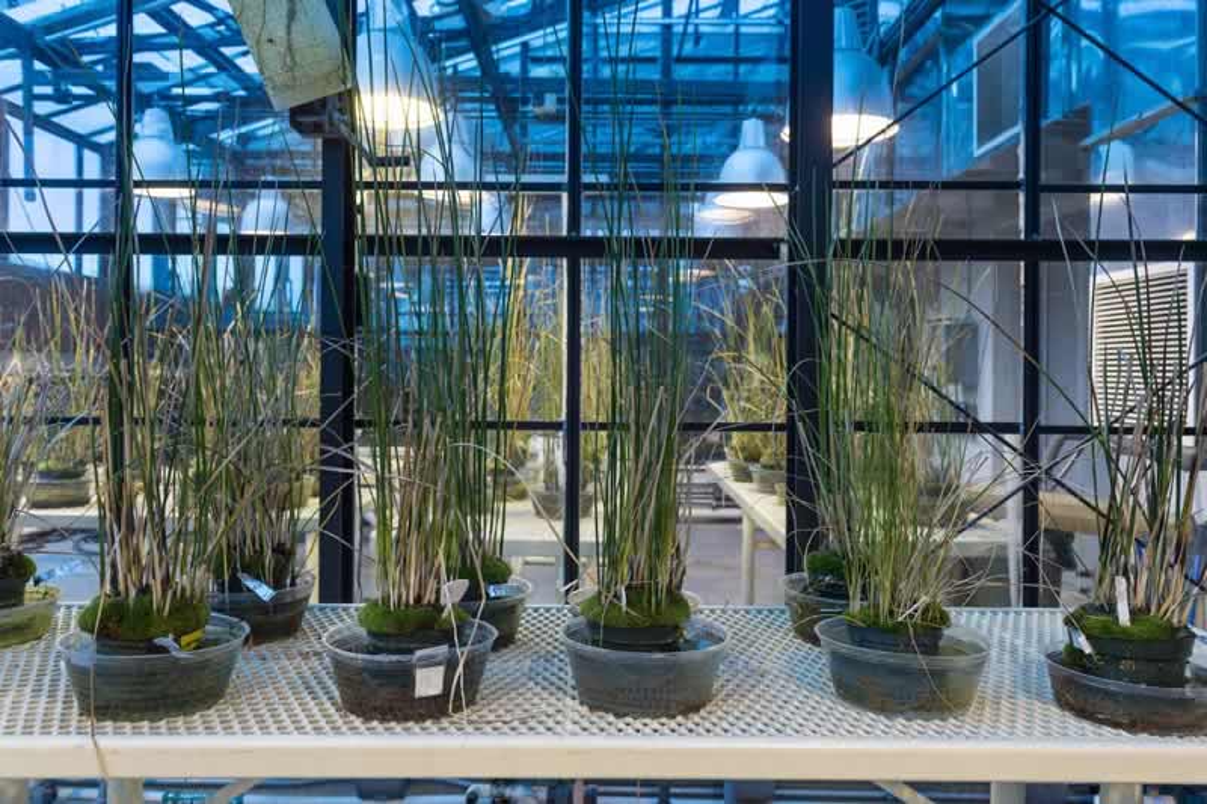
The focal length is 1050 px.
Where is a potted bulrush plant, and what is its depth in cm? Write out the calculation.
Location: (414, 494)
Edge pixels: (396, 35), (414, 717)
Size in the image = √((414 − 396)² + (717 − 35)²) = 682 px
Actual size ≈ 87.7 cm
Depth = focal length × actual size ÷ size in the image = 1050 × 87.7 ÷ 682 = 135.0 cm
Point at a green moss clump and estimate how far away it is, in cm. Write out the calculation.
Location: (141, 619)
Edge pixels: (76, 620), (208, 619)
Size in the image = √((208 − 76)² + (620 − 619)²) = 132 px
Actual size ≈ 16.2 cm
Depth = focal length × actual size ÷ size in the image = 1050 × 16.2 ÷ 132 = 128.9 cm
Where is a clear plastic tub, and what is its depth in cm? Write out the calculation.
Location: (153, 675)
Edge pixels: (71, 687), (237, 662)
Size in the image = √((237 − 71)² + (687 − 662)²) = 168 px
Actual size ≈ 20.0 cm
Depth = focal length × actual size ÷ size in the image = 1050 × 20.0 ÷ 168 = 125.0 cm
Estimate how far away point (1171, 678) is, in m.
1.26
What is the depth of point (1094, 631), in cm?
129.7
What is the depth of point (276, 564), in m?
1.60
